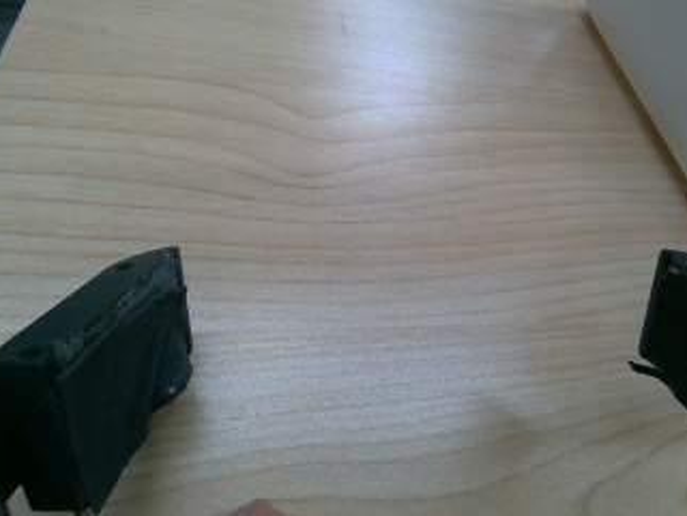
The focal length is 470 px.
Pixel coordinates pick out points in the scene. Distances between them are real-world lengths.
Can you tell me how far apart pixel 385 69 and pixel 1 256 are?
0.123 m

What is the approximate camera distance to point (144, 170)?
0.121 m

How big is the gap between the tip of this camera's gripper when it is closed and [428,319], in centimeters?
1.4

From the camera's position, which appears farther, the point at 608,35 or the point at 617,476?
the point at 608,35

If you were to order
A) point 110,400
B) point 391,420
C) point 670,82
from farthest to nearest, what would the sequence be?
point 670,82 > point 391,420 > point 110,400

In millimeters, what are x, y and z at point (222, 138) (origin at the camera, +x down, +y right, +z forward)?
(-33, -33, 131)

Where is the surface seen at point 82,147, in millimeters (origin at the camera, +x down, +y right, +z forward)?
(-28, -66, 122)

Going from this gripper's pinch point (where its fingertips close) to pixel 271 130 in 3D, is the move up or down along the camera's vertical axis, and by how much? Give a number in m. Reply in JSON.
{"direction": "up", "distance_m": 0.039}

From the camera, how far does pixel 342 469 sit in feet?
0.300

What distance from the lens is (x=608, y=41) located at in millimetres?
184

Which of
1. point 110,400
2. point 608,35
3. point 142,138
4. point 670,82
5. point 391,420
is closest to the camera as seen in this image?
point 110,400

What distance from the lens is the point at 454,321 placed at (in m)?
0.113

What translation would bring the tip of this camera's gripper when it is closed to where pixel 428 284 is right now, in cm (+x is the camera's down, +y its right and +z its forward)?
(0.5, 0.6, 0.7)

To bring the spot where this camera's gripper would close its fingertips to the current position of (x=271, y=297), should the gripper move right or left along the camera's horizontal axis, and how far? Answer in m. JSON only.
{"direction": "left", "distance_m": 0.032}

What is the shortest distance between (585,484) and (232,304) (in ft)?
0.284

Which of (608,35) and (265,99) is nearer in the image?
(265,99)

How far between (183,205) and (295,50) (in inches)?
2.87

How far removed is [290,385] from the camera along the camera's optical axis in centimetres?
9.9

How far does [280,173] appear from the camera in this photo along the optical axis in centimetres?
12.9

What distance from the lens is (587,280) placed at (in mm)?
127

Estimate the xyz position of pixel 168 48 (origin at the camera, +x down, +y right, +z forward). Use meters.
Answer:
(-0.065, -0.054, 0.147)

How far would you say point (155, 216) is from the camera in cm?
11.5

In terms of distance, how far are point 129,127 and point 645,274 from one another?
0.498 ft

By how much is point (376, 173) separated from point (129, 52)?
83mm

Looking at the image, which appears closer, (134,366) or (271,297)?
(134,366)

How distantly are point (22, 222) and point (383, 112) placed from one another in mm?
102

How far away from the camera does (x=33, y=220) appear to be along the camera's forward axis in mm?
109
